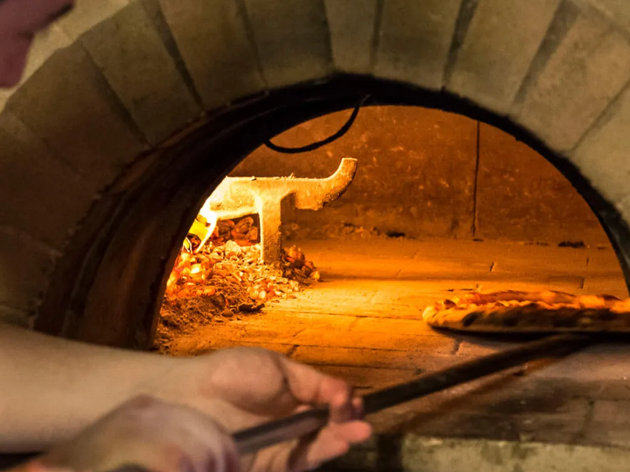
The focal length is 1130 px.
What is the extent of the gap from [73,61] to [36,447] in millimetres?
597

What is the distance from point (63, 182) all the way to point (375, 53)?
49 centimetres

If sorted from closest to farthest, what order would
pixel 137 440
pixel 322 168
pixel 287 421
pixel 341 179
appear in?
1. pixel 137 440
2. pixel 287 421
3. pixel 341 179
4. pixel 322 168

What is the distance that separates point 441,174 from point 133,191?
2.15 meters

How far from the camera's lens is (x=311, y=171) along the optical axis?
12.8ft

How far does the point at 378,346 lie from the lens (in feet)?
7.23

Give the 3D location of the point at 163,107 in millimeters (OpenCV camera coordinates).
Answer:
(-219, -186, 1625)

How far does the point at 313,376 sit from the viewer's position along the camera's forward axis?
1.24 meters

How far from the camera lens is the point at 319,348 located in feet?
7.13

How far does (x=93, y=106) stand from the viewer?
163cm

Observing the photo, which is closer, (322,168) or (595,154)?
(595,154)

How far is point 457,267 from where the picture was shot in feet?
10.5

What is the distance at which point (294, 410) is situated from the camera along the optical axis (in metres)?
1.30

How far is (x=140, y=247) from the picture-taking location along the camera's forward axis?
2.04m

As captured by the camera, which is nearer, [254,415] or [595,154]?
[254,415]

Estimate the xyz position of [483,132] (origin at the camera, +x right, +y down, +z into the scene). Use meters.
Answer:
(0.57, -0.35, 3.79)

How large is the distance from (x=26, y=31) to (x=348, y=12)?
0.69 metres

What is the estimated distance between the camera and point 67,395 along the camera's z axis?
1.24m

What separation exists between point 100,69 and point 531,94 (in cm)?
62

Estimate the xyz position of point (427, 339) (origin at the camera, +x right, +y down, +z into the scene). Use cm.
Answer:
(22, 21, 226)

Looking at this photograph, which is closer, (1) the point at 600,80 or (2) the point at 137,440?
(2) the point at 137,440

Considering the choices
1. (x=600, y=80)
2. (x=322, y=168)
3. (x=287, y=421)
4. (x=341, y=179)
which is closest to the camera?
(x=287, y=421)

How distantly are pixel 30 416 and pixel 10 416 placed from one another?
0.07 ft
